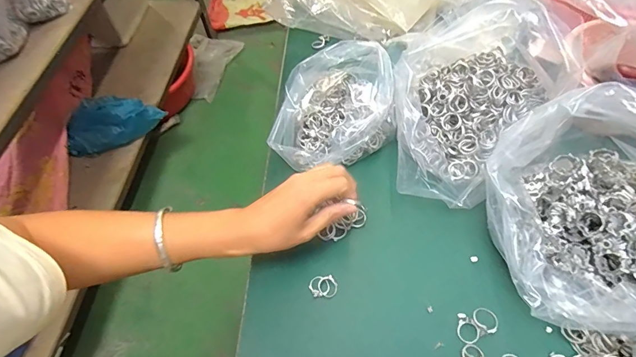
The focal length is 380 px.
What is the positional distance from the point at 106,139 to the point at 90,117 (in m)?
0.08

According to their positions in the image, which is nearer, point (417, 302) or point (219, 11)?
point (417, 302)

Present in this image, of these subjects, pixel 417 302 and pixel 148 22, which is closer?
pixel 417 302

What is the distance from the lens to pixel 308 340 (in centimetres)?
37.0

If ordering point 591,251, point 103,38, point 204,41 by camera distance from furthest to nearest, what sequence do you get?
point 204,41, point 103,38, point 591,251

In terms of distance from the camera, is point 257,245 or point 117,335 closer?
point 257,245

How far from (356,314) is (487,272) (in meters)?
0.15

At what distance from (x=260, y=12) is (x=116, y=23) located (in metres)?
0.65

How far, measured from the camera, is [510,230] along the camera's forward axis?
0.36 metres

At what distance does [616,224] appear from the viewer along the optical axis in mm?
326

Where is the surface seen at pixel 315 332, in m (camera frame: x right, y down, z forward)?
(-0.002, 0.154, 0.373)

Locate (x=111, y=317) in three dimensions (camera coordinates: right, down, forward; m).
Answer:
(-0.601, 0.405, 1.091)

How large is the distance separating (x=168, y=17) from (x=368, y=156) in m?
1.33

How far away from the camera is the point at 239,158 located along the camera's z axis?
1.34m

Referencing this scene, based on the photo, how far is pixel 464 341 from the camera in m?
0.36

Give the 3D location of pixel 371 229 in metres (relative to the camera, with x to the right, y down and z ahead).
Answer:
(0.061, 0.058, 0.428)

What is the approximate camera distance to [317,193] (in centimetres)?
34.4

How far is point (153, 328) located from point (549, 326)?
1042 millimetres

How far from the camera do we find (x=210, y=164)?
1.35 meters

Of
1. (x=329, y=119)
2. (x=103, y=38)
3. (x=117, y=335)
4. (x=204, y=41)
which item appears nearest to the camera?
(x=329, y=119)

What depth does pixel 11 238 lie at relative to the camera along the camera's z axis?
0.27 metres

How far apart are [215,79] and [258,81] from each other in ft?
0.79

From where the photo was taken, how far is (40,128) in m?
1.06
